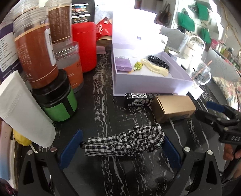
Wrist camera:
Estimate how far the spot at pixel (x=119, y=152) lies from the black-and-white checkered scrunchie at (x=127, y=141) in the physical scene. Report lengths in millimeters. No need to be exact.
17

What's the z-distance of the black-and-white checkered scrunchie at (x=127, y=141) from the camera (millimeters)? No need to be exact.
108

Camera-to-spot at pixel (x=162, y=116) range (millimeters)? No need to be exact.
158

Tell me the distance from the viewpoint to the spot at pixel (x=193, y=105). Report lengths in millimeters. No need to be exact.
174

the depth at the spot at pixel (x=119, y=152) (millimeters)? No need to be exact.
101

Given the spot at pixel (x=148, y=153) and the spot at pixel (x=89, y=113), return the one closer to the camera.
spot at pixel (x=148, y=153)

